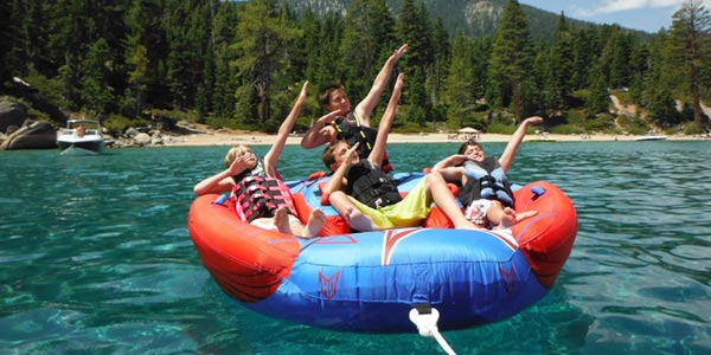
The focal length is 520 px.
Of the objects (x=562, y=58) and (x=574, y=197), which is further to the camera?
(x=562, y=58)

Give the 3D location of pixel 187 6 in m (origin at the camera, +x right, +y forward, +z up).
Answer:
(-21.82, 67.94, 22.28)

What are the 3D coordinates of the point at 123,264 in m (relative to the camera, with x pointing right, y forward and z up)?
(-2.05, 4.61, -0.77)

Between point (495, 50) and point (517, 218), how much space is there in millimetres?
50918

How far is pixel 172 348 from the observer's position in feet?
9.61

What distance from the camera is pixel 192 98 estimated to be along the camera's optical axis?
4741cm

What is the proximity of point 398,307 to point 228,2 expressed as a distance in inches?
2788

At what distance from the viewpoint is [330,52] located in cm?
5425

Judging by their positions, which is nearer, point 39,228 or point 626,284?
point 626,284

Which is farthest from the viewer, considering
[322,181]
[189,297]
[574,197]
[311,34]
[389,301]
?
[311,34]

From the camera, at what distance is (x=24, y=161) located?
17.2m

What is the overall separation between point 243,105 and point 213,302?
1397 inches

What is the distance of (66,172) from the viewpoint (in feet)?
43.5

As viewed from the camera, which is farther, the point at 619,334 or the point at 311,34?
the point at 311,34

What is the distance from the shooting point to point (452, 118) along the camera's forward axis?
44000 mm

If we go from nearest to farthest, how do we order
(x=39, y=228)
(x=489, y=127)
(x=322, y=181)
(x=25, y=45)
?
(x=322, y=181) → (x=39, y=228) → (x=25, y=45) → (x=489, y=127)

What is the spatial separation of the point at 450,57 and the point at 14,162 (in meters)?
50.4

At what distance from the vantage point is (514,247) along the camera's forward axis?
302 centimetres

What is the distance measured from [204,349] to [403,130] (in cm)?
3685

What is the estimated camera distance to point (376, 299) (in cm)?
283

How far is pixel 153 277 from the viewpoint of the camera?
4.25 metres

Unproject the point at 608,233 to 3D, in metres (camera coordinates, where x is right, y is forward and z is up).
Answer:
(2.66, 5.49, -0.59)

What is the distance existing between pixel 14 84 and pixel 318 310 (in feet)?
130
